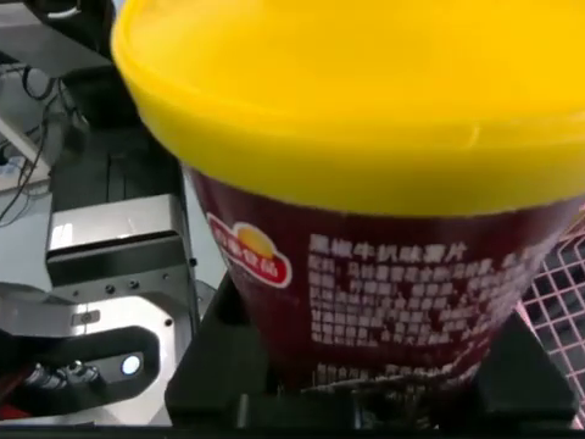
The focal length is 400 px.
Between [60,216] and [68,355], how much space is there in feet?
0.508

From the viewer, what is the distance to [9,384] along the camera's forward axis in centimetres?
33.1

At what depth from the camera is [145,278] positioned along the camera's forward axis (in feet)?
1.504

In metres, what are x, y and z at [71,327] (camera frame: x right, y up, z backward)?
(-0.212, -0.104, -0.399)

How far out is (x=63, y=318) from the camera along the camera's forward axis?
1.316 ft

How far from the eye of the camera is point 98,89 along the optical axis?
464 millimetres

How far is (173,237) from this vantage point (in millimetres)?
457

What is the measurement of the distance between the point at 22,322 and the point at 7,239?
48.73 inches

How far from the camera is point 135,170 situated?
1.649 ft

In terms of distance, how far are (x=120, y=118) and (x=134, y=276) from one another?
196 millimetres

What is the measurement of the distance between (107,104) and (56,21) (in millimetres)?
106

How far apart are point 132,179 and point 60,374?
221 mm

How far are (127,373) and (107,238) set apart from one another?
0.143 m

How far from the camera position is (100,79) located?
0.454 m

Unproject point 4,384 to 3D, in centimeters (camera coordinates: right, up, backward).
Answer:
(-22.4, -12.9, -32.7)

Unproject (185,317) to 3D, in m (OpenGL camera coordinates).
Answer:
(-0.109, -0.101, -0.421)

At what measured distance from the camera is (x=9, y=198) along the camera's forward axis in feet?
4.854

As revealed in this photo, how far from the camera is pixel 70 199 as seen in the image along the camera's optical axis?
0.475 m
